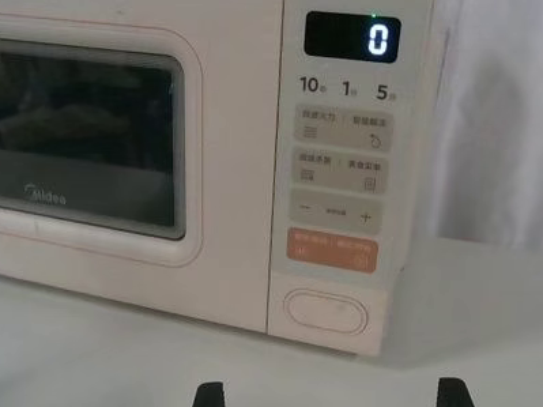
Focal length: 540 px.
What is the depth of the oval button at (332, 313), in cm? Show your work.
Physical size ≈ 5.8 cm
Endpoints: (283, 305), (368, 319)
Apparent size = √((368 − 283)² + (319 − 305)²) = 86 px
Distance from the camera = focal length × physical size / apparent size = 540 × 5.8 / 86 = 36.4 cm
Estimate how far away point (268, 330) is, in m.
0.377
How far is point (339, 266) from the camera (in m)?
0.345
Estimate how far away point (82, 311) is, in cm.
41.1
